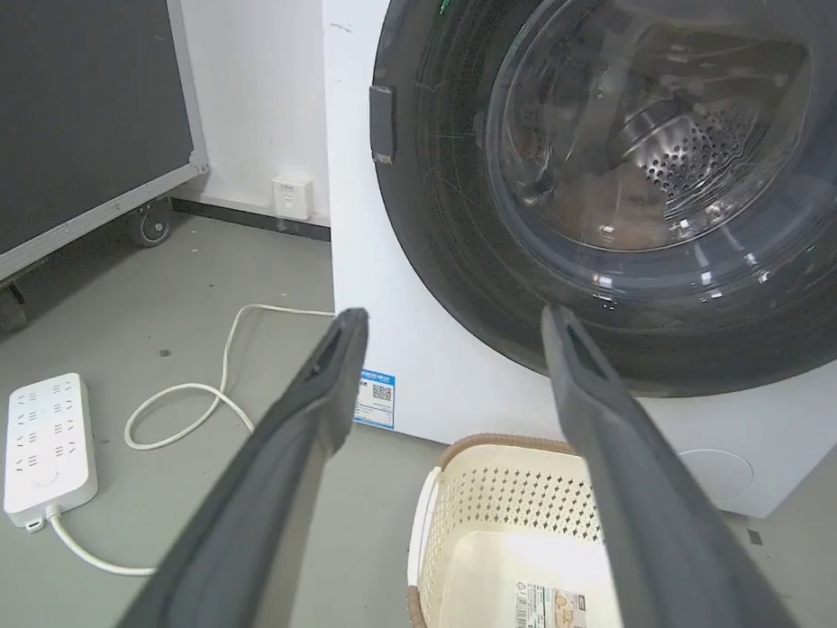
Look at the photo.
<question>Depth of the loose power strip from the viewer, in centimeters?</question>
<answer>57.8 cm.</answer>
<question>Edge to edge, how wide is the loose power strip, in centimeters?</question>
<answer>11.1 cm.</answer>
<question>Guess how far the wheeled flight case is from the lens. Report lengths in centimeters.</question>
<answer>69.7 cm.</answer>
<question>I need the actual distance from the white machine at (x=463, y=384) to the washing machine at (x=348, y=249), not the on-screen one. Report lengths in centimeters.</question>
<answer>22.3 cm.</answer>
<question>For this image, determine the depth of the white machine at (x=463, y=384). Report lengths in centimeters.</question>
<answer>56.6 cm.</answer>
